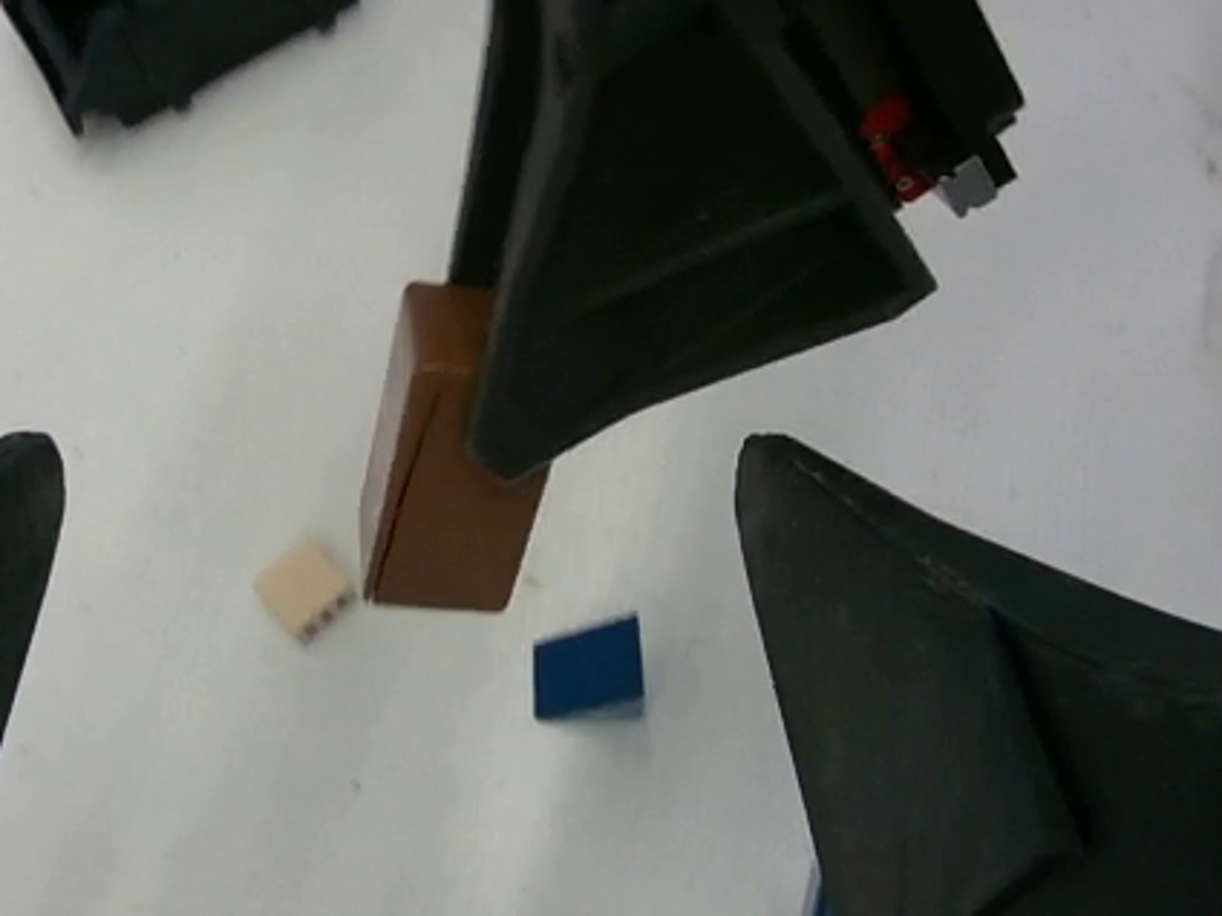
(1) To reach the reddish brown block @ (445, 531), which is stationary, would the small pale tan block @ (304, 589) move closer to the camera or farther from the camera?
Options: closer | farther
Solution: closer
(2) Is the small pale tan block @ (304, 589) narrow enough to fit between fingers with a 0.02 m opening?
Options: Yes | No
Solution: No
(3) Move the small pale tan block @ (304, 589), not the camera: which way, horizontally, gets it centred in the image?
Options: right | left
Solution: right
